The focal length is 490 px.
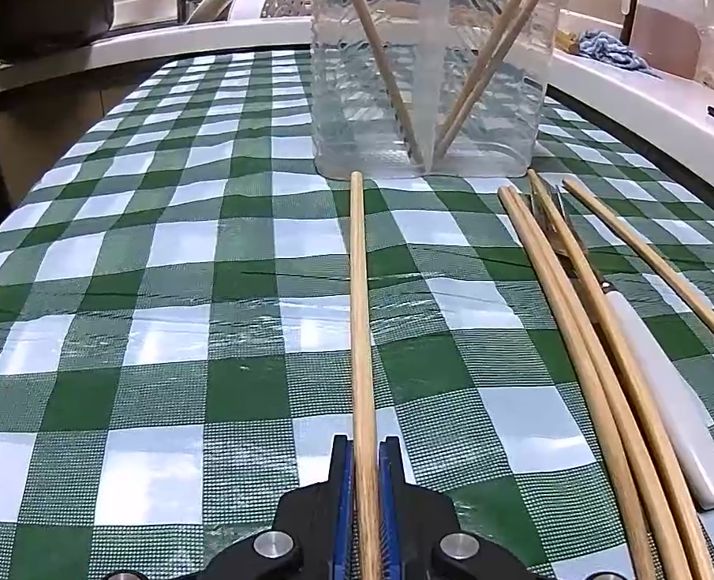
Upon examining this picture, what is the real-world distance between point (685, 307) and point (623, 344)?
70 millimetres

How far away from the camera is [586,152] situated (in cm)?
35.4

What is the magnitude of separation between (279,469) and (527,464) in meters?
0.07

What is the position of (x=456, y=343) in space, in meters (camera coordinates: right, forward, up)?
(0.035, 0.166, -0.018)

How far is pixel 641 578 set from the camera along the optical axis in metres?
0.09

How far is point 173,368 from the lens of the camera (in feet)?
0.50

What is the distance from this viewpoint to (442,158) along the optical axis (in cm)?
28.5

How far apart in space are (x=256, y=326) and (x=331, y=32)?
0.16 metres

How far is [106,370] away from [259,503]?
0.248 feet

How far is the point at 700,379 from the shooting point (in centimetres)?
15.5

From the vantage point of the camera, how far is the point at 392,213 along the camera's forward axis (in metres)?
0.24

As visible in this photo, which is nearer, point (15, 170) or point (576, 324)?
point (576, 324)

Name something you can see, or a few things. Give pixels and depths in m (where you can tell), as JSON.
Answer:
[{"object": "wooden chopstick", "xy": [360, 321], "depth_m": 0.171}, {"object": "clear plastic holder", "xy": [431, 53]}, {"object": "jug", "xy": [671, 13], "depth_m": 0.594}]

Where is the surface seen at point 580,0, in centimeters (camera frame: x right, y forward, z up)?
(41.9, 73.9, 56.5)

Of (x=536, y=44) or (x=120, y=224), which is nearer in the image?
(x=120, y=224)

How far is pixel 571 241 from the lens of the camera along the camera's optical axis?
0.671 ft

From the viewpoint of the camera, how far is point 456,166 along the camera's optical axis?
29.0cm

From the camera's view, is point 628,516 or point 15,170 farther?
point 15,170
